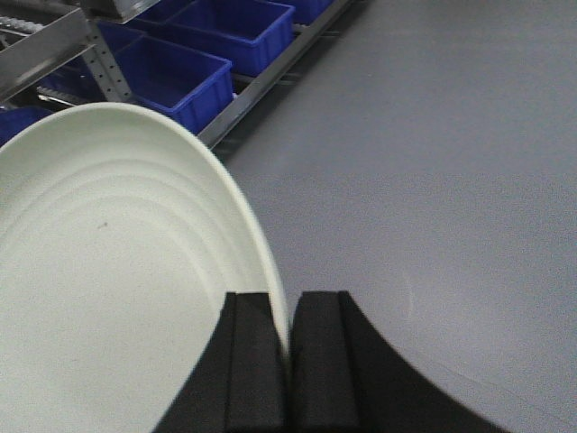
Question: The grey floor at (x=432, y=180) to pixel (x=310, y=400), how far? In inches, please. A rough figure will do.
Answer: I'd say 60in.

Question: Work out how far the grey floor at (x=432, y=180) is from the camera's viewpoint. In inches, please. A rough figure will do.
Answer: I'd say 60in.

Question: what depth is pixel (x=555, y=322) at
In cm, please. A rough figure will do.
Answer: About 114cm.

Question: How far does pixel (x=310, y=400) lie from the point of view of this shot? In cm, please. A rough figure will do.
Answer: Looks like 8cm.

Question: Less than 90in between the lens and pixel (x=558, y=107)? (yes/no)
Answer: Yes.

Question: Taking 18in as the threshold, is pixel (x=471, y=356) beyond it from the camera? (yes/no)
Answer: Yes.

